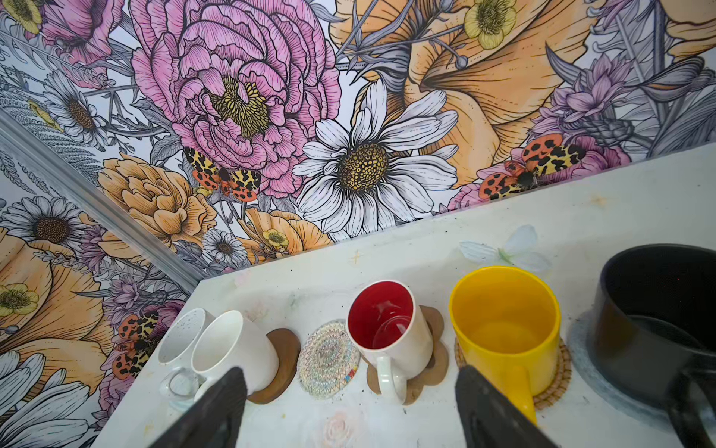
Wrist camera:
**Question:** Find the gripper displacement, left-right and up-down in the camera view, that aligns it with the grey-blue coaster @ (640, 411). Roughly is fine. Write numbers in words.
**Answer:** right by twenty-four centimetres, down by thirteen centimetres

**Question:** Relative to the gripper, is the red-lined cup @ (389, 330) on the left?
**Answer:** no

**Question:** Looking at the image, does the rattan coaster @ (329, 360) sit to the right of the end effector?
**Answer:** no

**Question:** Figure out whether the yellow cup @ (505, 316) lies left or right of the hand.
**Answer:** right

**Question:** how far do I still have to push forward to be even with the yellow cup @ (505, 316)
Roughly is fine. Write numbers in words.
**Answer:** fourteen centimetres

